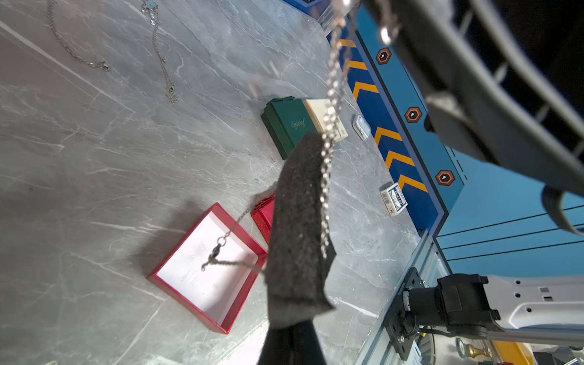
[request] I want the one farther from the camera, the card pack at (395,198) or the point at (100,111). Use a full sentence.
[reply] Of the card pack at (395,198) and the point at (100,111), the one farther from the camera is the card pack at (395,198).
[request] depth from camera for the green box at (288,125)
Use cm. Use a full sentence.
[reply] From the viewpoint of this photo, the green box at (288,125) is 35 cm away.
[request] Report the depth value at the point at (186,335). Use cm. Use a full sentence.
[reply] The point at (186,335) has a depth from the camera of 20 cm.
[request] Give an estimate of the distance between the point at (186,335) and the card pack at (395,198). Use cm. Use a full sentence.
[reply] The straight-line distance between the point at (186,335) and the card pack at (395,198) is 52 cm.
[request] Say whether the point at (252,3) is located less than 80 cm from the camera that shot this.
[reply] yep
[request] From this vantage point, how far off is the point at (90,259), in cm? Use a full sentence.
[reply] The estimated depth of the point at (90,259) from the camera is 18 cm.
